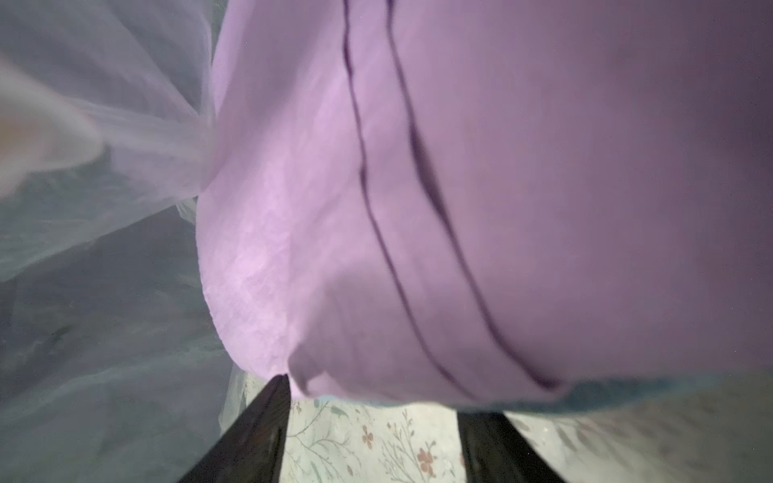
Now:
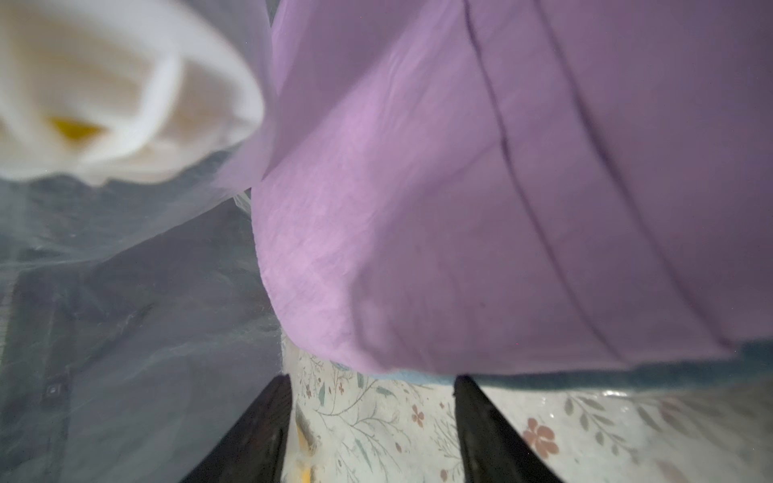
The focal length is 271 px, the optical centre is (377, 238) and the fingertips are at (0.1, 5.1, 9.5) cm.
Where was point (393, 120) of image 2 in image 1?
[299, 138]
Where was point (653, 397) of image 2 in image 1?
[568, 418]
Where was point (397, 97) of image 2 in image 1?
[301, 115]
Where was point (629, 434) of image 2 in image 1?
[550, 455]
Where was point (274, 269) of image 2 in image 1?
[214, 286]
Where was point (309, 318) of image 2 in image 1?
[246, 339]
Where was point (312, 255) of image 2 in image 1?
[243, 273]
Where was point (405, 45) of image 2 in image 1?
[308, 64]
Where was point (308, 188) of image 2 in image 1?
[238, 202]
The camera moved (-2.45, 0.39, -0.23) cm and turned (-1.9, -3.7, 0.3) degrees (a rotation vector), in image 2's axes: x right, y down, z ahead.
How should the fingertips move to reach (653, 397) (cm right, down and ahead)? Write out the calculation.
Match in image 1: (568, 418)
Lens distortion: small
With the camera's turn undone = (568, 418) rotated by (1.9, 3.7, -0.3) degrees = (592, 413)
Shift in x = 592 − 653 = -61 px
Pixels from centre = 592 − 377 = 215 px
Depth = (focal length × move right − pixels from centre × move ahead) ÷ shift = (271 × (-2.45) − 215 × (-0.23)) ÷ (-61) = (-663.95 − (-49.45)) ÷ (-61) = -614.5 ÷ (-61) = 10.1 cm
Right of the camera ≈ 10.3 cm
Down from the camera ≈ 5.5 cm
Offset = (right, down, depth) − fingertips = (10.3, 5.5, 10.1) − (0.1, 5.1, 9.5) = (10.2, 0.4, 0.6) cm
Is that point where the fingertips would close? no
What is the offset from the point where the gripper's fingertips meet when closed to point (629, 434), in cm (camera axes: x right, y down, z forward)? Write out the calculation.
Match in image 1: (550, 455)
Lens distortion: small
With the camera's turn undone = (550, 455) rotated by (1.9, 3.7, -0.3) degrees = (572, 449)
Shift in x = 572 − 629 = -57 px
Pixels from centre = 572 − 377 = 195 px
Depth = (focal length × move right − pixels from centre × move ahead) ÷ shift = (271 × (-2.45) − 195 × (-0.23)) ÷ (-57) = (-663.95 − (-44.85)) ÷ (-57) = -619.1 ÷ (-57) = 10.9 cm
Right of the camera ≈ 10.2 cm
Down from the camera ≈ 7.4 cm
Offset = (right, down, depth) − fingertips = (10.2, 7.4, 10.9) − (0.1, 5.1, 9.5) = (10.1, 2.3, 1.4) cm
Is that point where the fingertips would close? no
